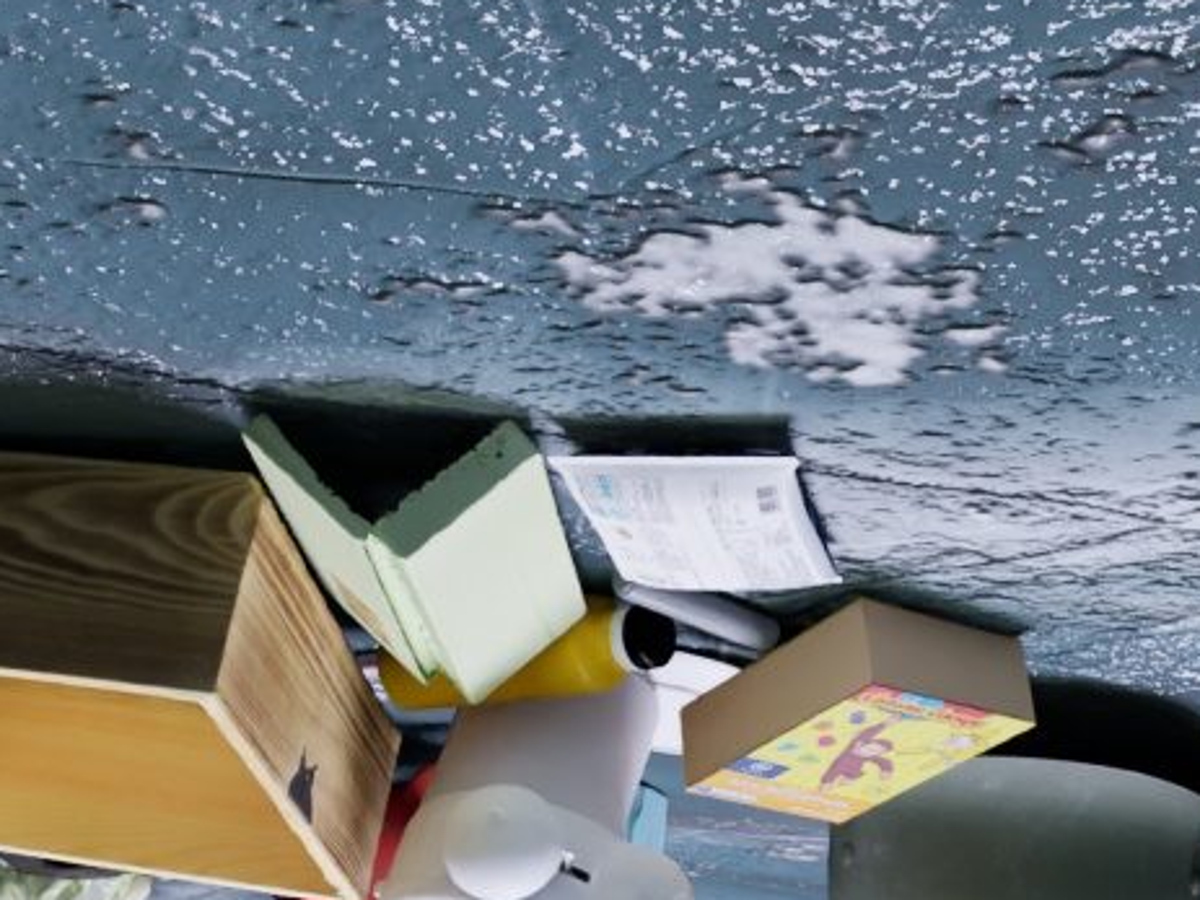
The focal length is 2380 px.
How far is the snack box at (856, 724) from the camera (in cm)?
103.6
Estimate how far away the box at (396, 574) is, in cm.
93.4
